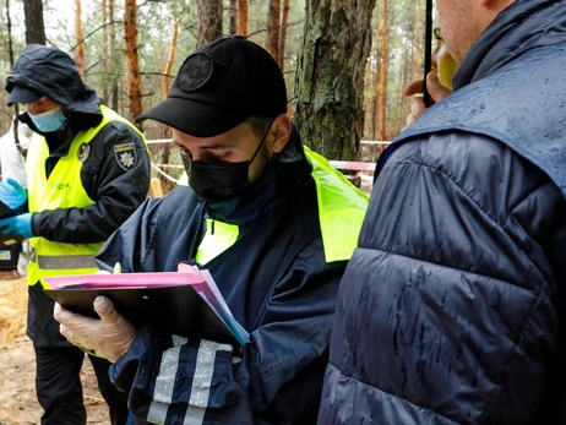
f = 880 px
How far from the clipboard seen at column 152, row 301 is the white latex glove seen at column 97, row 330, in cm? -> They're about 14 centimeters apart.
how far between the black baseball cap seen at column 222, row 88 and the black face mask seen at column 219, row 176
(in cm) -> That's roughly 14 centimeters.
dist point column 528, row 173 to point column 442, row 140, in cm? -> I'd say 10 centimeters.
the camera and the clipboard seen at column 152, row 301 more than 60 centimeters apart? Answer yes or no. -> yes
